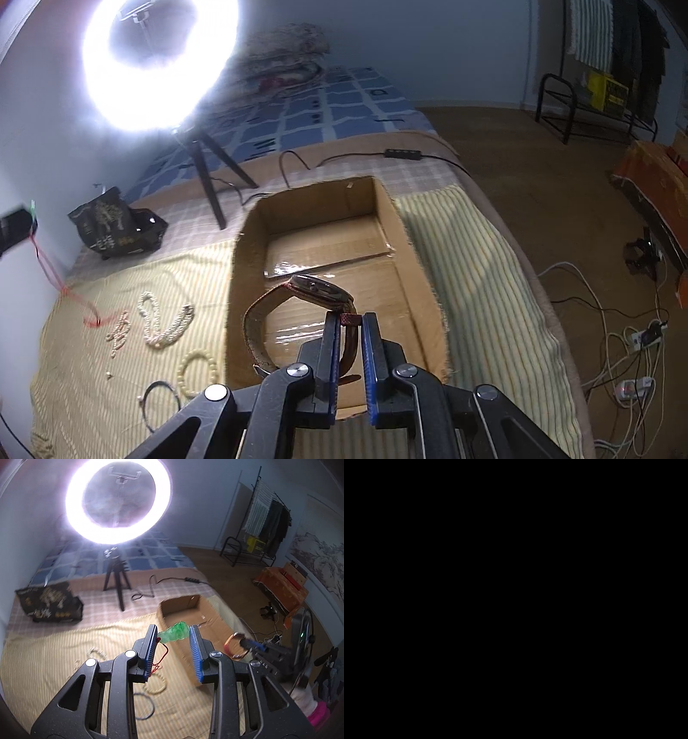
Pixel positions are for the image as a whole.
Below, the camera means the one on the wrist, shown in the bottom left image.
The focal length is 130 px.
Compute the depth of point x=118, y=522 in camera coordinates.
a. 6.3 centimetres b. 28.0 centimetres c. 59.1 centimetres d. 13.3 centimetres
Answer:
b
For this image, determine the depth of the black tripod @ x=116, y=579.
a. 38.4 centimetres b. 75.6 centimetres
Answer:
a
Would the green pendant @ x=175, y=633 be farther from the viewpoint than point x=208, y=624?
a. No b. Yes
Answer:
a
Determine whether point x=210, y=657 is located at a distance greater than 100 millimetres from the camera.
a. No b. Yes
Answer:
a
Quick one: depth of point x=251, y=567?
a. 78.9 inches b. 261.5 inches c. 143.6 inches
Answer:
a
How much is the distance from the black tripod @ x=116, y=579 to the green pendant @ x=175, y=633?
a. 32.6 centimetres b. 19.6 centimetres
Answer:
a
